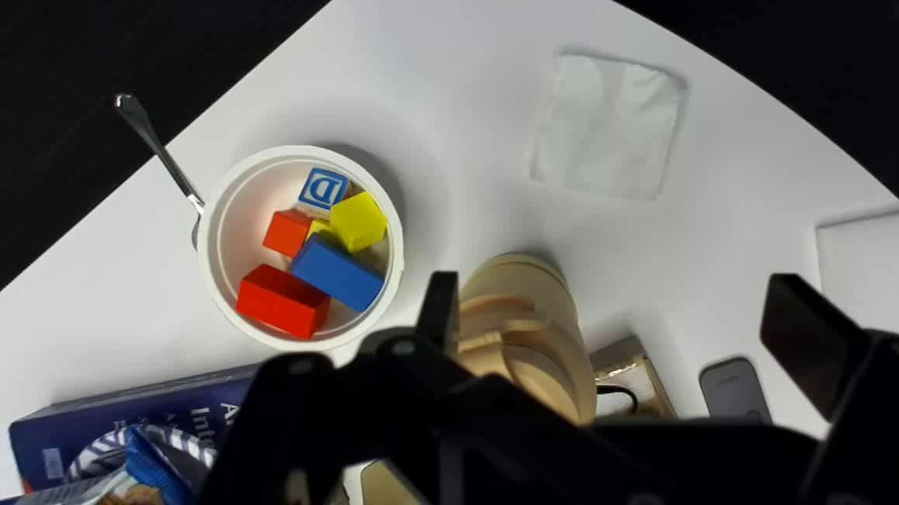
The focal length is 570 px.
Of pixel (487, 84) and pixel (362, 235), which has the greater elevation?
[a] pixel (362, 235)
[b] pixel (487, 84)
a
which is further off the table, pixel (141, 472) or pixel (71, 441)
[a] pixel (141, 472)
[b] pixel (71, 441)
a
